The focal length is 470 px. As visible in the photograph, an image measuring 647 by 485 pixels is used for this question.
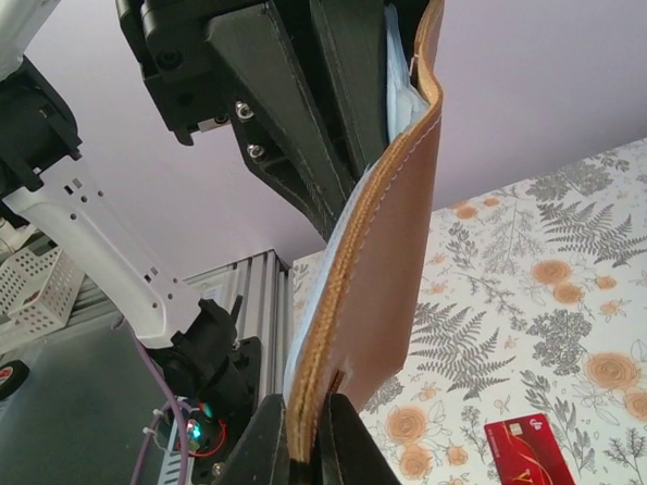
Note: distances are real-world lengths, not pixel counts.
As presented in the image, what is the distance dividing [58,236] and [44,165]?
0.198 feet

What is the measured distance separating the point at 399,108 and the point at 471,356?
43.0cm

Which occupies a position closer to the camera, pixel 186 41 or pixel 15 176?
pixel 186 41

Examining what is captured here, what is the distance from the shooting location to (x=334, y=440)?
0.070 m

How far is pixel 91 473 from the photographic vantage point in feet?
1.807

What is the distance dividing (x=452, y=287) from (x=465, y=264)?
44 mm

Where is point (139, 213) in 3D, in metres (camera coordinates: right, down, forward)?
(-0.308, -0.048, 0.766)

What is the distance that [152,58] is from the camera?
0.463 ft

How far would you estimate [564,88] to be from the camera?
2.251 ft

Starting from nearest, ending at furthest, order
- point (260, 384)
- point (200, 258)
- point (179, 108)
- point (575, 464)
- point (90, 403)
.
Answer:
point (179, 108) < point (575, 464) < point (260, 384) < point (90, 403) < point (200, 258)

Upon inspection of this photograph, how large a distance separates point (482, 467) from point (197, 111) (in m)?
0.386

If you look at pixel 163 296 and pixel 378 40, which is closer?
pixel 378 40

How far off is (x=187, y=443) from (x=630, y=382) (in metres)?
0.448

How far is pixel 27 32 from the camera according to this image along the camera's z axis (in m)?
0.302

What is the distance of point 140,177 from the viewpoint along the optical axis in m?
0.730

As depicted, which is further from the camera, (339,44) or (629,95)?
(629,95)

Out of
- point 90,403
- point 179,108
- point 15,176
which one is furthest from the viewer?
point 90,403

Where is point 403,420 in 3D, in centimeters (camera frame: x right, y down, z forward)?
(8.0, 17.9, 46.9)

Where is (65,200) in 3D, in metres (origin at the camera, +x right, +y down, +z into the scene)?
(-0.215, -0.035, 0.379)

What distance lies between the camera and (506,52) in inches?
25.76

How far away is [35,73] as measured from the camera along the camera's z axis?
37.2cm

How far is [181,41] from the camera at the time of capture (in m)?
0.137
